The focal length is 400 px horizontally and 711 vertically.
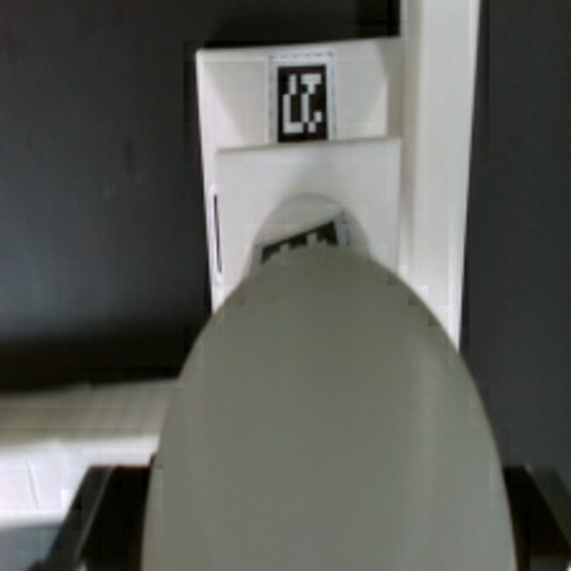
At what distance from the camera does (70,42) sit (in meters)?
0.174

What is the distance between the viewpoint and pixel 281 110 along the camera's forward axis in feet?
0.532

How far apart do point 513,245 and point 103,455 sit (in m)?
0.195

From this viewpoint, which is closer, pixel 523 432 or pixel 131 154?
pixel 131 154

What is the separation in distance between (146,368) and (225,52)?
0.316 feet

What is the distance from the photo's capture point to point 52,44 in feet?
0.570

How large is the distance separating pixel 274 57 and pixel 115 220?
85mm

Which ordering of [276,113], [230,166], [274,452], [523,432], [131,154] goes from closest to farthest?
[274,452]
[230,166]
[276,113]
[131,154]
[523,432]

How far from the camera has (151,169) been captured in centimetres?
18.4

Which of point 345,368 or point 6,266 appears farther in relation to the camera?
point 6,266

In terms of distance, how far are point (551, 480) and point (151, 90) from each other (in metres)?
0.165

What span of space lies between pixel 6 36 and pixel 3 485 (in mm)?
110

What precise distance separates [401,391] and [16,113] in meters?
0.186

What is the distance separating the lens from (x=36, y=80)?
0.579 ft

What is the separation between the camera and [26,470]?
0.573ft

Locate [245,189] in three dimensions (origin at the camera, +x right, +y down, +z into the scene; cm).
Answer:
(-1.3, -1.6, 12.3)

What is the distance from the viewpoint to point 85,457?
0.173 m

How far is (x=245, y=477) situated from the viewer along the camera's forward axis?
65mm

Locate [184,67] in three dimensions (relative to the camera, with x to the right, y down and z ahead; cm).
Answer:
(-4.6, -5.2, 17.6)

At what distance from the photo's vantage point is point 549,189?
18.9cm

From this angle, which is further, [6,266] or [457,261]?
[6,266]

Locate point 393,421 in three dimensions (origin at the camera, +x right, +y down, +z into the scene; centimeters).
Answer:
(1.8, 1.3, 6.8)

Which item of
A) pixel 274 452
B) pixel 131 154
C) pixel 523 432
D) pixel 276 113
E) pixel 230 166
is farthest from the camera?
pixel 523 432
